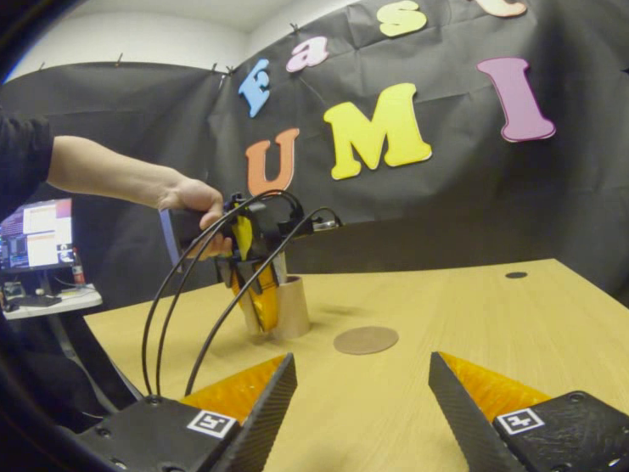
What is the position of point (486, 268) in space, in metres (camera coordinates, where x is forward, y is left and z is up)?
(0.590, -0.441, -0.098)

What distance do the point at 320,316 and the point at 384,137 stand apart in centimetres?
61.6

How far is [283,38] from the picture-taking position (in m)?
1.086

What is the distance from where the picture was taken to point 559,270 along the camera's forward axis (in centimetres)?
40.5

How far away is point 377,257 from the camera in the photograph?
819mm

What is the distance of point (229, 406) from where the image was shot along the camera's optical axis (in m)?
0.087

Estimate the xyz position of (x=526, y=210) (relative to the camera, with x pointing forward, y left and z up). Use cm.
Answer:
(52.3, -52.9, 7.7)

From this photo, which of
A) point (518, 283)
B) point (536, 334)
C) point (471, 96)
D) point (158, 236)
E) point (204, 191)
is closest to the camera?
point (536, 334)

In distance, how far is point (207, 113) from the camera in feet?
4.637

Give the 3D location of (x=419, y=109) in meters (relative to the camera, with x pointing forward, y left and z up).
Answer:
(0.672, -0.294, 0.427)

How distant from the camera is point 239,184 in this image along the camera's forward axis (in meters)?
1.255

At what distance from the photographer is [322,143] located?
91.6 cm

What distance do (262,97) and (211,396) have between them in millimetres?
1393

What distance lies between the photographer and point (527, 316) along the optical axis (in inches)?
10.86

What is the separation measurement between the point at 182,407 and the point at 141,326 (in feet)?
2.125

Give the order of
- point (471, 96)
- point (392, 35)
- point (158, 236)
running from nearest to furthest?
point (471, 96) → point (392, 35) → point (158, 236)

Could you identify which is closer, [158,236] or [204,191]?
[204,191]

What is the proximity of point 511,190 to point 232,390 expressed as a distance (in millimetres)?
722

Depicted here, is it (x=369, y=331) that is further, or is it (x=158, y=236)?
(x=158, y=236)

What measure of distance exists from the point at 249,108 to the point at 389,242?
1069 millimetres

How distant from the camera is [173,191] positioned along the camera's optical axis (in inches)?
12.79

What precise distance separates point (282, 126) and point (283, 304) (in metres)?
0.937
